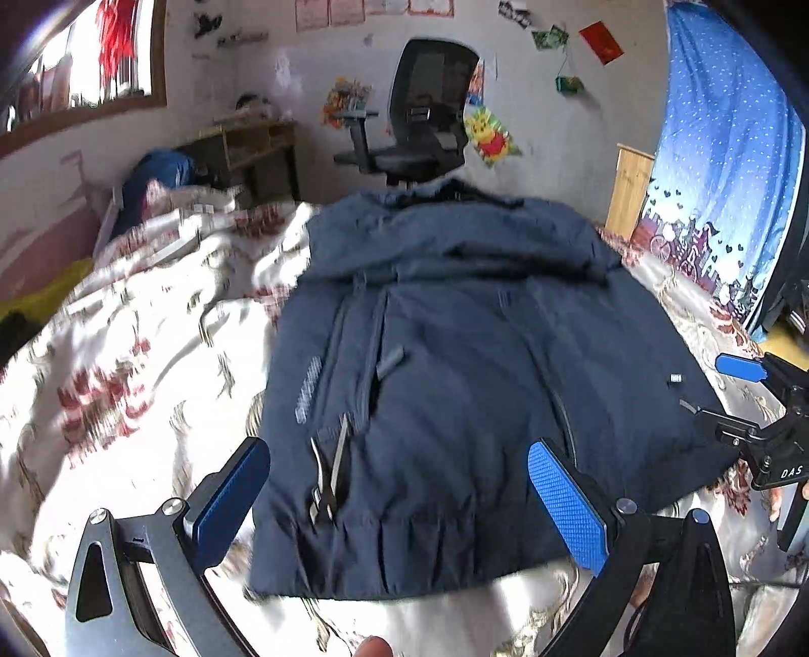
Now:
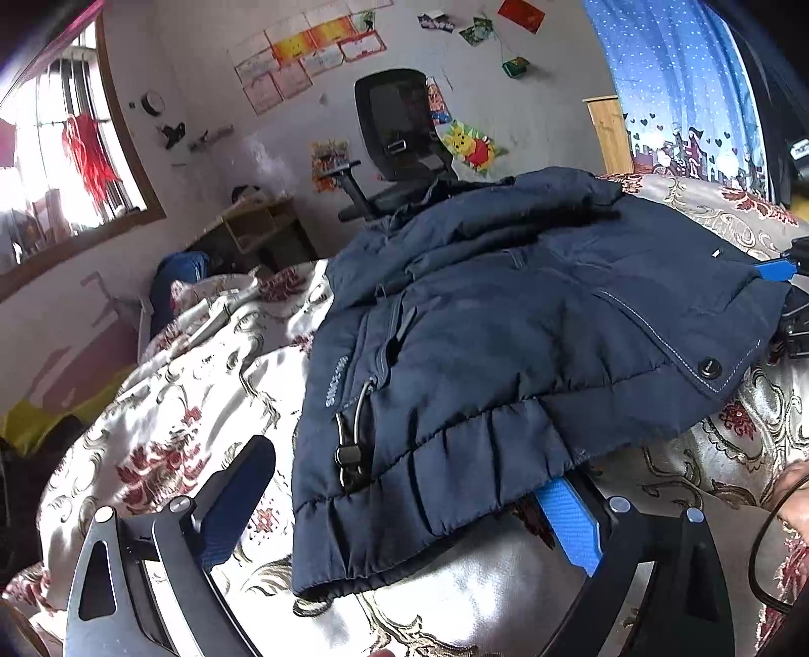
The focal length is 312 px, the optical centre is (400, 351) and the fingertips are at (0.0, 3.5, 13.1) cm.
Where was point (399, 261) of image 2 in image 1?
[389, 256]
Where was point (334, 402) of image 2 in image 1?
[306, 419]
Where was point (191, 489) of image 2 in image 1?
[133, 437]
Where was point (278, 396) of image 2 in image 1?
[235, 359]
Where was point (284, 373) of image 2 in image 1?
[246, 334]
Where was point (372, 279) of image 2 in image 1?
[356, 262]
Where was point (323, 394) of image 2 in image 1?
[292, 397]
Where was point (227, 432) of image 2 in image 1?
[176, 381]
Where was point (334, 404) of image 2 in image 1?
[306, 422]
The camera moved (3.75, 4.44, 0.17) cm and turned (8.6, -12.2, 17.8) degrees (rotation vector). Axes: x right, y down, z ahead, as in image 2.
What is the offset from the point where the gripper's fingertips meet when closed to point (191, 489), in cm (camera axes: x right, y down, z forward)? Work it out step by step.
Match in image 1: (133, 437)
Lens distortion: too large to triangulate
Estimated depth ≈ 23.3 cm
Right of the camera ≈ -20.5 cm
Down from the camera ≈ 13.6 cm
From the fingertips = (right, down, depth) - fingertips = (-20.5, 13.6, 23.3) - (0.0, 3.5, 13.1) = (-20.5, 10.1, 10.2) cm
Is that point where the fingertips would close? no
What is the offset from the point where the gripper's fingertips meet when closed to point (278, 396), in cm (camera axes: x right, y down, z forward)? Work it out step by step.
Match in image 1: (235, 359)
Lens distortion: too large to triangulate
Estimated depth ≈ 29.3 cm
Right of the camera ≈ -12.2 cm
Down from the camera ≈ 4.5 cm
From the fingertips = (right, down, depth) - fingertips = (-12.2, 4.5, 29.3) - (0.0, 3.5, 13.1) = (-12.2, 1.0, 16.2) cm
Is that point where the fingertips would close? no
